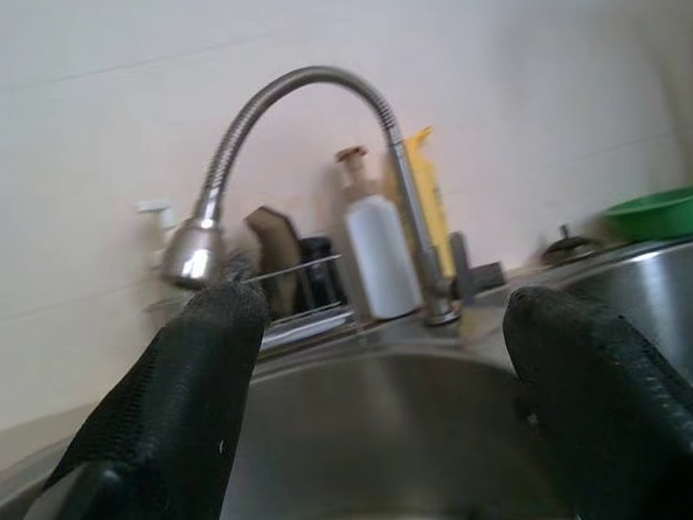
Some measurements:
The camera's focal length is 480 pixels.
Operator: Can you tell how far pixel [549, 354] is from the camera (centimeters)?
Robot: about 8.4 cm
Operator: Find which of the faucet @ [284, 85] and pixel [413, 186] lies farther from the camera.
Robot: pixel [413, 186]
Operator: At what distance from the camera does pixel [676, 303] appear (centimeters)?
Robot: about 50.3 cm
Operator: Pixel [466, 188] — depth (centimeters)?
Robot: about 59.9 cm
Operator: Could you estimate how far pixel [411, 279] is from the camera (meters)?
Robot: about 0.520 m
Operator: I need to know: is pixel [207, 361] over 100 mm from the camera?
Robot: no
